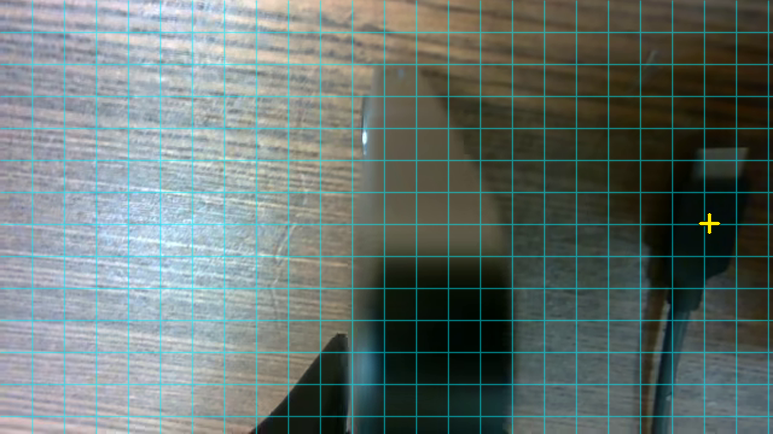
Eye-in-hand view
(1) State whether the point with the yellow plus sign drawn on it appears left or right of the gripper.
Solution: Right
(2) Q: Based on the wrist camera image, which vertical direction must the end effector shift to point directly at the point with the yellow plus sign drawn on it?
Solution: Up
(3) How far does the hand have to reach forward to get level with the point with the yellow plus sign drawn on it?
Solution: 0.6 cm
